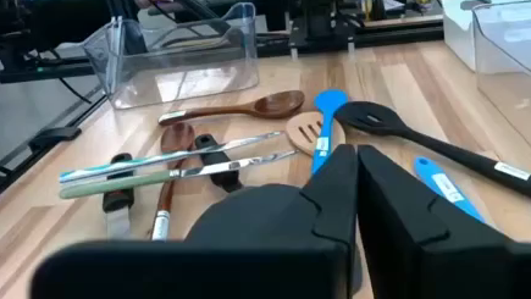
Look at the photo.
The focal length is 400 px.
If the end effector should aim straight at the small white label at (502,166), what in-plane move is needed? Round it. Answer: Move 16 cm to the right and 13 cm down.
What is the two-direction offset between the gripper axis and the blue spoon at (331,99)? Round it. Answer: Aligning the claw with the blue spoon at (331,99) in the gripper's frame takes 1 cm to the right and 14 cm down.
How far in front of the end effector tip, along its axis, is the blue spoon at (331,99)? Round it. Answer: Approximately 40 cm.
